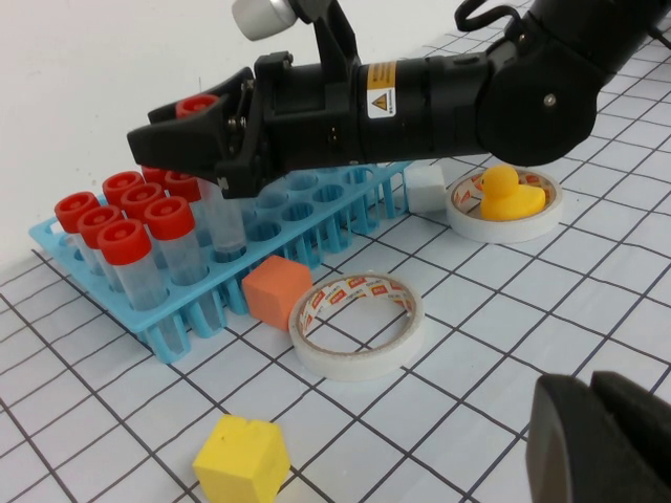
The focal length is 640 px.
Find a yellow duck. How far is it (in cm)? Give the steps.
Pixel: (509, 199)
Edges: (483, 192), (544, 192)
Size in pixels = 544 - 483 = 61 px
True size ≈ 4.8 cm
Distance from the camera = focal length · true size / size in pixels = 640 · 4.8 / 61 = 50.4 cm
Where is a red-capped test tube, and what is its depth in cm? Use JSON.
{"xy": [76, 204], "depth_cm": 43.5}
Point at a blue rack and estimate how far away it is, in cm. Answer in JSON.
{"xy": [306, 215], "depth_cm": 49.9}
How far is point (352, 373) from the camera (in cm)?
39.9
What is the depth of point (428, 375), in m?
0.397
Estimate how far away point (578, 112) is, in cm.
33.3
